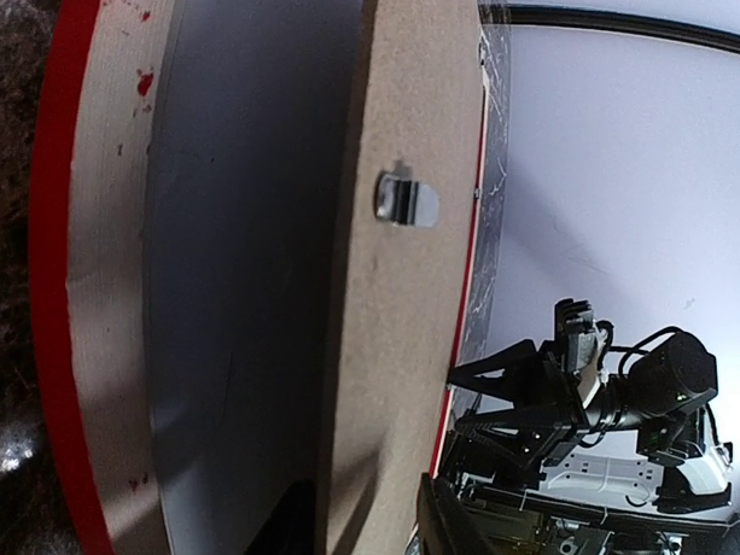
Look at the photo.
Depth reading at pixel x=685, y=287 in cm?
Answer: 62.2 cm
Tell me which of pixel x=654, y=163 and pixel x=34, y=273 is more distant from the lens.
Answer: pixel x=654, y=163
distance from pixel x=252, y=104 to pixel x=622, y=107 in cm?
Answer: 75.8 cm
Which is nearest the camera out of pixel x=622, y=107 and pixel x=304, y=110?
Answer: pixel x=304, y=110
Could you check if pixel x=252, y=104 is closer to the camera than 24 cm?
Answer: yep
